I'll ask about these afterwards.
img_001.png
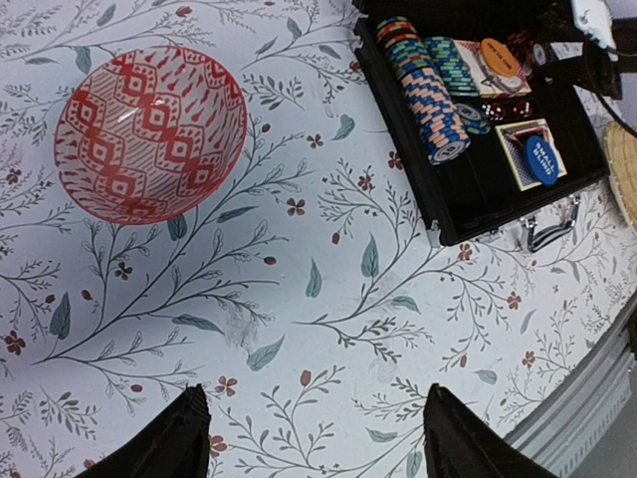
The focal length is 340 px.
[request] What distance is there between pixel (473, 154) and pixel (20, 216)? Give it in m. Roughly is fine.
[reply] Approximately 0.37 m.
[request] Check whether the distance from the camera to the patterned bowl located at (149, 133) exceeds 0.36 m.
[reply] No.
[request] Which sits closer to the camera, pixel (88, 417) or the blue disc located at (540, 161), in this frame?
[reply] Pixel (88, 417).
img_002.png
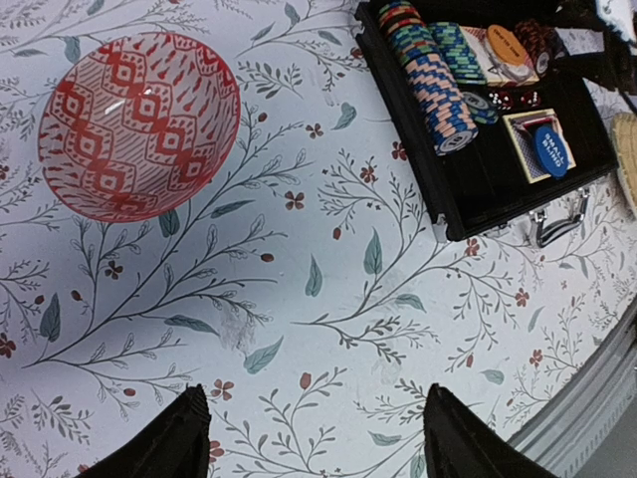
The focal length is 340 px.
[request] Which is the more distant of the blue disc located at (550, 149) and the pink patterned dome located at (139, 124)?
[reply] The blue disc.
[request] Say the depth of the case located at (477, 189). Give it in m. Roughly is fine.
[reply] Approximately 0.25 m.
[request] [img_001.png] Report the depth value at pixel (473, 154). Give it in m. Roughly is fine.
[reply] Approximately 0.27 m.
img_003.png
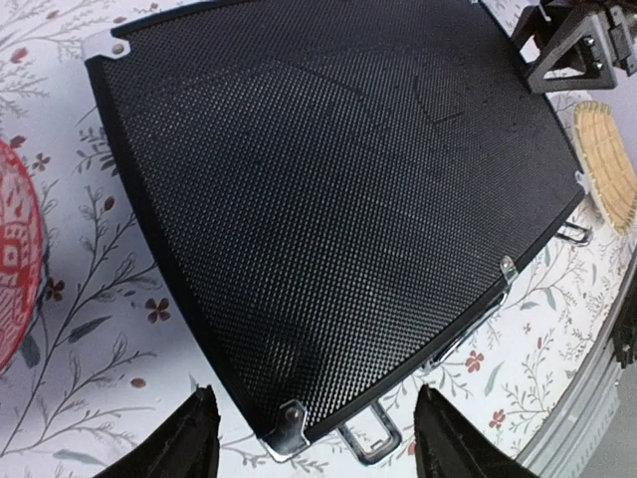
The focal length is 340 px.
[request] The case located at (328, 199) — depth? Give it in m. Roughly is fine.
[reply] Approximately 0.14 m.
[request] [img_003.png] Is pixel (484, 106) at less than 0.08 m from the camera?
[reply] No.
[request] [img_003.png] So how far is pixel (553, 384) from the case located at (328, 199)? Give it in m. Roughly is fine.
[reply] Approximately 0.30 m.
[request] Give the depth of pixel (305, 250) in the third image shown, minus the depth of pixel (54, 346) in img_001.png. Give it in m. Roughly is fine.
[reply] -0.05 m.
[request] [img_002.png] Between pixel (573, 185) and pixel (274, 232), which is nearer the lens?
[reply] Pixel (274, 232).
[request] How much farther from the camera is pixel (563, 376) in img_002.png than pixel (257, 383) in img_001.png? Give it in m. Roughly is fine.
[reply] 0.05 m.
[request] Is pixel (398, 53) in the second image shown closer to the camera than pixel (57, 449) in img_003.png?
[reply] No.
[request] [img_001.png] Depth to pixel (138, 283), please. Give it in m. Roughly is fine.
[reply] Approximately 0.20 m.
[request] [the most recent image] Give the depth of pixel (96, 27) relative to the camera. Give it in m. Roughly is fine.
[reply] Approximately 0.18 m.
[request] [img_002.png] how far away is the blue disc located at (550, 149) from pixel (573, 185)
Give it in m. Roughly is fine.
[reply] Approximately 0.05 m.
